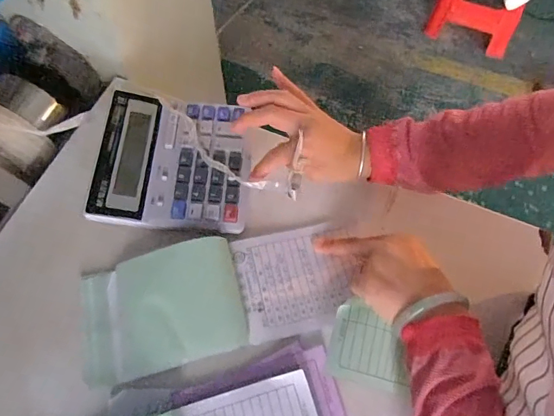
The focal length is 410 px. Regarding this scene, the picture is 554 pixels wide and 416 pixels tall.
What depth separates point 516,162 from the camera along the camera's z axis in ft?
1.285

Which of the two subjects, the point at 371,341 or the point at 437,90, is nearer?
the point at 371,341

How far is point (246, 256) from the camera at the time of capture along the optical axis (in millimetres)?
426

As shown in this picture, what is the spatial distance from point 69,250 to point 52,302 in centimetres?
5.1

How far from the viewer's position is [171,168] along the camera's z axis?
44.5 centimetres

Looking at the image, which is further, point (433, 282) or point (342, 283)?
point (342, 283)

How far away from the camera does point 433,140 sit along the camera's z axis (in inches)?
15.80

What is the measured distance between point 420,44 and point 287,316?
5.449ft

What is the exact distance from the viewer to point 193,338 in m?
0.374

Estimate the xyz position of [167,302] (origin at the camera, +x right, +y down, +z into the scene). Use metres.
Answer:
(-0.102, 0.088, 0.386)

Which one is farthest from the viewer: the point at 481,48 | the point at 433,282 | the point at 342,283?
the point at 481,48

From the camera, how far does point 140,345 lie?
0.379 metres

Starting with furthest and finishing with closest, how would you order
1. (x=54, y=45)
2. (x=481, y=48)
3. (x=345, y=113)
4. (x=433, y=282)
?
(x=481, y=48) → (x=345, y=113) → (x=54, y=45) → (x=433, y=282)

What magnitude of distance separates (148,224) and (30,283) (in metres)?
0.123

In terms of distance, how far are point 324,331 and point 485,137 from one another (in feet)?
0.789

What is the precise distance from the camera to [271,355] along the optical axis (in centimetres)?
39.9

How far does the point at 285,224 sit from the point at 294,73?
4.456ft

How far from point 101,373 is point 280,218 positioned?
0.739 feet

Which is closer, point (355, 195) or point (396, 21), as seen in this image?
point (355, 195)

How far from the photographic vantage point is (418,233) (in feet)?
1.529

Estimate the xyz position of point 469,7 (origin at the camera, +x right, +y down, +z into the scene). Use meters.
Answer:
(0.738, -0.768, 1.584)

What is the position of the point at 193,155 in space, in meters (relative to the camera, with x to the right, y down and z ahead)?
(-0.090, -0.057, 0.445)

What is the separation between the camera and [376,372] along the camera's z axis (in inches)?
14.13
